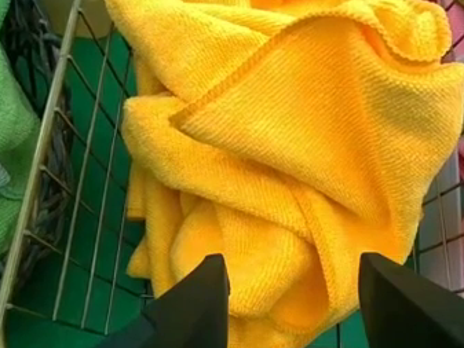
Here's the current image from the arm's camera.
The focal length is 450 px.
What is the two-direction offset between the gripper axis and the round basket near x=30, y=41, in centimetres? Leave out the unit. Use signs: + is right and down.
(-13.3, -5.4)
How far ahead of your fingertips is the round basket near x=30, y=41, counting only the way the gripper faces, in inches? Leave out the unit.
6.8
